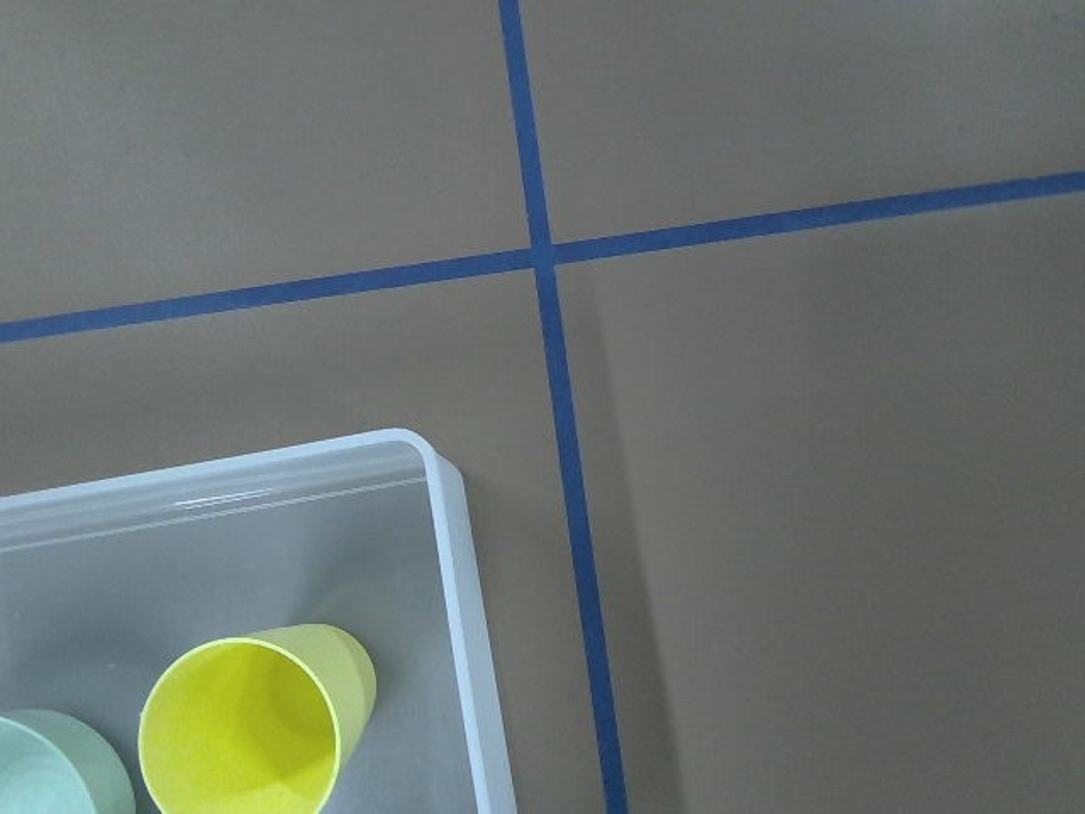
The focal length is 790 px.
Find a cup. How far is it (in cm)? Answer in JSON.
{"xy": [255, 721], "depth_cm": 35.0}
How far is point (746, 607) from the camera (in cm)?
36.2
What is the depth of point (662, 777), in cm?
35.9
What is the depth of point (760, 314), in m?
0.37
